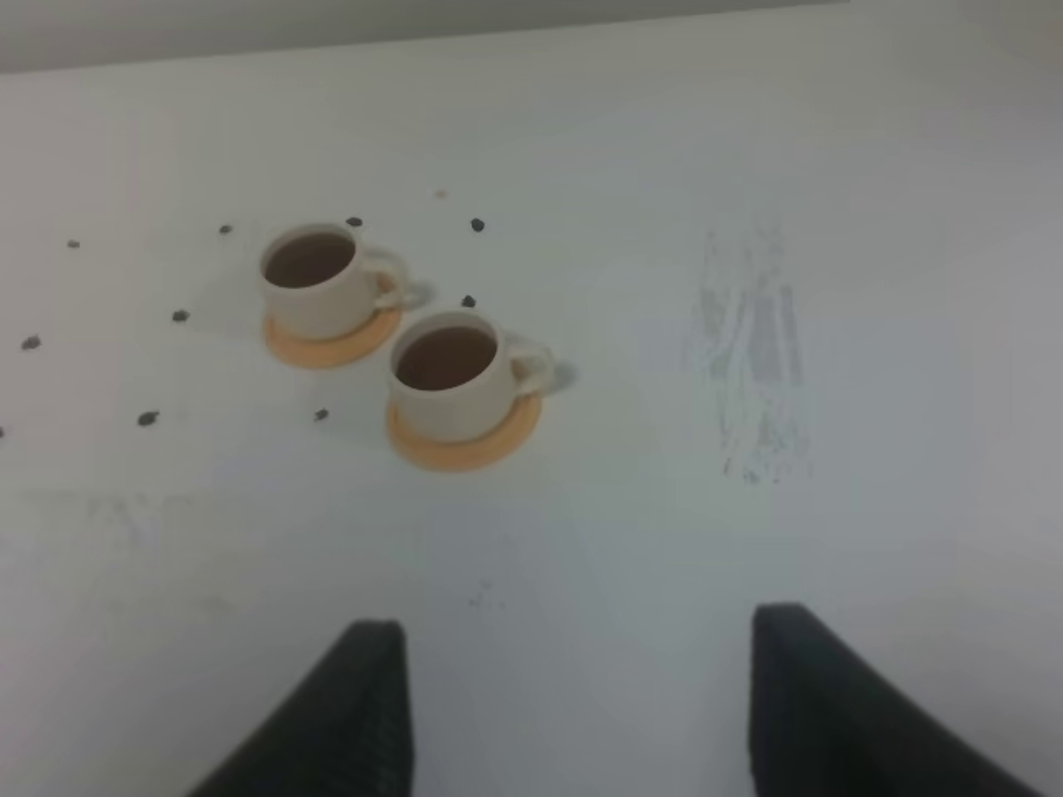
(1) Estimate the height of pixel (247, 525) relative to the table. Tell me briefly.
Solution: Pixel (247, 525) is 0.0 inches above the table.
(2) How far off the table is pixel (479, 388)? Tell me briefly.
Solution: Pixel (479, 388) is 1.5 inches above the table.
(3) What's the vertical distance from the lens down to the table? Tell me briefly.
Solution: The lens's height over the table is 13.8 inches.
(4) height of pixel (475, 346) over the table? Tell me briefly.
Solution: Measured up from the table, pixel (475, 346) is at 1.1 inches.
